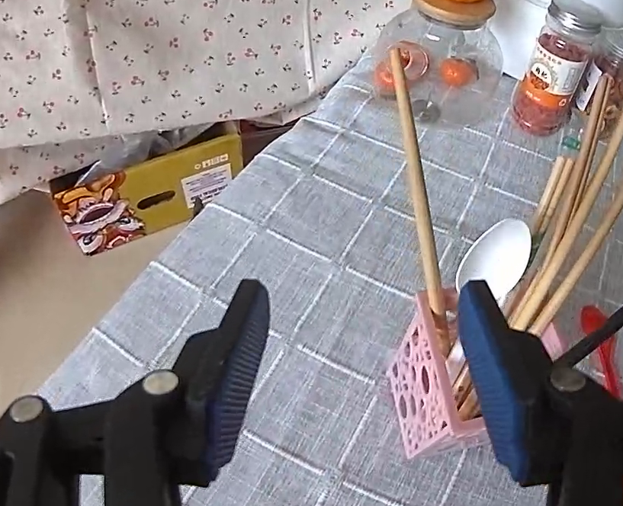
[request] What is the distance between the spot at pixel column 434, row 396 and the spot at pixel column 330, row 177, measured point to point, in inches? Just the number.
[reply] 9.4
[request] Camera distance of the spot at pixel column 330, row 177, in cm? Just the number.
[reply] 40.7
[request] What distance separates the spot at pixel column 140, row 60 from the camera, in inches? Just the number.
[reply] 20.1
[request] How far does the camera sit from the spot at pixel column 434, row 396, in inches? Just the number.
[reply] 8.5
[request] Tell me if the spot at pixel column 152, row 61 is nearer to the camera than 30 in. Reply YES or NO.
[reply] YES
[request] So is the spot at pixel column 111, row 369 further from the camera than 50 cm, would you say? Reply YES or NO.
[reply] NO
